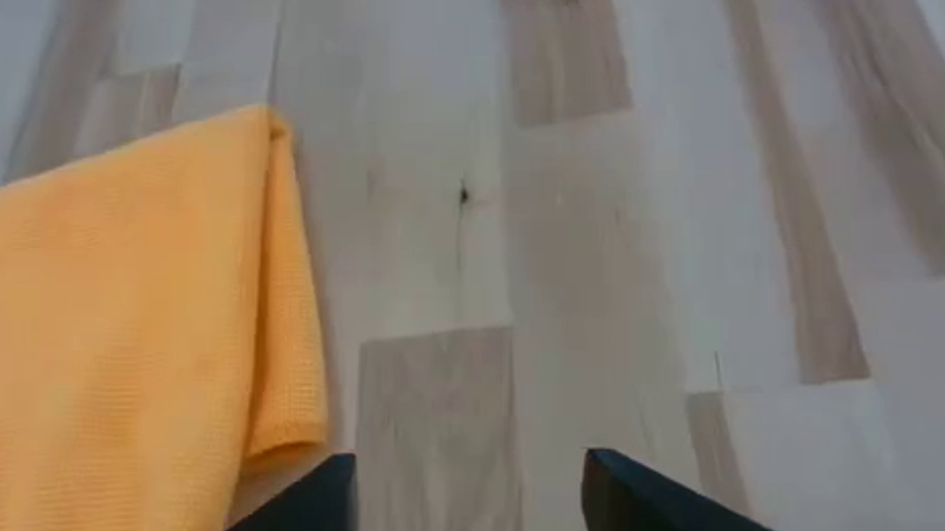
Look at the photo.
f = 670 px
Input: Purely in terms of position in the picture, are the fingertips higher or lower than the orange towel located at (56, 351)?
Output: Lower.
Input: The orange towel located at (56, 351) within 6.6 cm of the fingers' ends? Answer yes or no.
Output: No.
